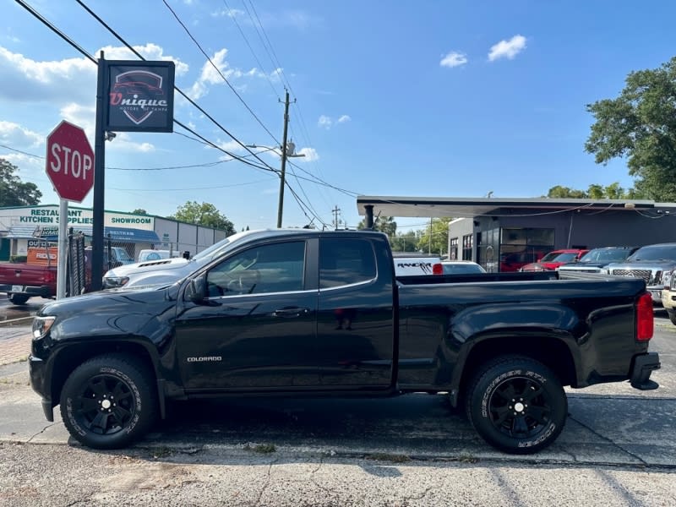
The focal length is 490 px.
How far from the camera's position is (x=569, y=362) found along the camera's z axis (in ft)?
14.0

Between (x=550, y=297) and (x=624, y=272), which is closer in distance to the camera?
(x=550, y=297)

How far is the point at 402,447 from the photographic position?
4.25 meters

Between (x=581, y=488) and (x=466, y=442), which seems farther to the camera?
(x=466, y=442)

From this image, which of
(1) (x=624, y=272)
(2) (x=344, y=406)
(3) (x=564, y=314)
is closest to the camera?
(3) (x=564, y=314)

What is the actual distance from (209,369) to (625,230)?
25.9m

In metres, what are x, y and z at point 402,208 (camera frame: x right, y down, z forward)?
(3.29, -2.30, 24.77)

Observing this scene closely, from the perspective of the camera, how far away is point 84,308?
162 inches

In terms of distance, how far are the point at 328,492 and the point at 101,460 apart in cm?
196

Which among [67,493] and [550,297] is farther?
[550,297]

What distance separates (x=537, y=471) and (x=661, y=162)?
34282 millimetres

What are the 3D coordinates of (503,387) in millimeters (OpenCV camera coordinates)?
(1414, 1146, 4160)

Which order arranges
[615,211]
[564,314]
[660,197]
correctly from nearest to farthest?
[564,314], [615,211], [660,197]

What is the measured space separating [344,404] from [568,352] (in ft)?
7.88

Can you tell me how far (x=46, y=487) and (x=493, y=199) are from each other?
861 inches

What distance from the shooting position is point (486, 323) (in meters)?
4.05

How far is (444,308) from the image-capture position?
411cm

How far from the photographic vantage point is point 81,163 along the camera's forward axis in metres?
6.75

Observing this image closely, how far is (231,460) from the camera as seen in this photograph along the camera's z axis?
13.1 feet

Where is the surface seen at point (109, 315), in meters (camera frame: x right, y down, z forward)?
(-1.92, 0.52, 4.09)

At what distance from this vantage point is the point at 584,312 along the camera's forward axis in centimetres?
410

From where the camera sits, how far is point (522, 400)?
4145mm

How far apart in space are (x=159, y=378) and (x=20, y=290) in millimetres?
11531
